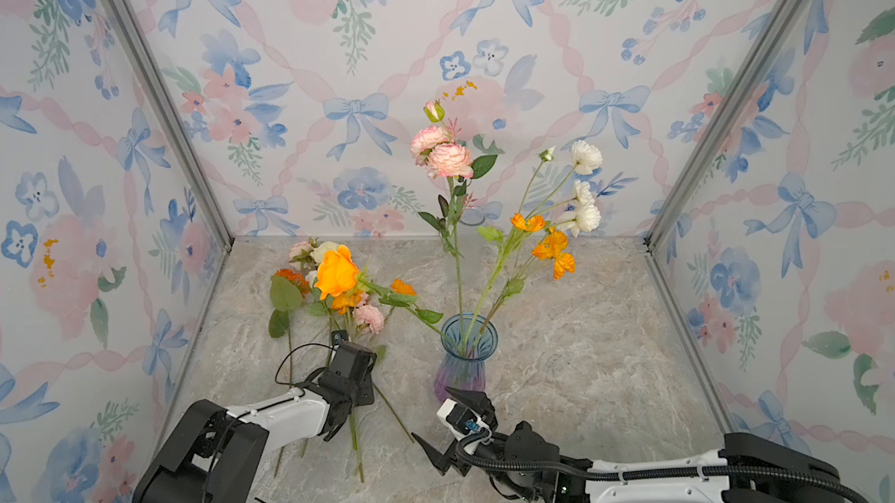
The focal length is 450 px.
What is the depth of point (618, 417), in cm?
92.3
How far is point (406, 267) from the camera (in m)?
1.173
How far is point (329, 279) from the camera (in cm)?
60.9
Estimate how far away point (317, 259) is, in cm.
109.0
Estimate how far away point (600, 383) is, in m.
0.968
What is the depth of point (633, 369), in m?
0.989
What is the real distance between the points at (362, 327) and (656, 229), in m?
0.840
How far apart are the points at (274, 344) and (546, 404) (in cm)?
61.5
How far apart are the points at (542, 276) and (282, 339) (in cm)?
66.8
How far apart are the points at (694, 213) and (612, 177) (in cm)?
21.7
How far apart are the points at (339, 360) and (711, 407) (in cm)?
79.8
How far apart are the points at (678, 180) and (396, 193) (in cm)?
71.0
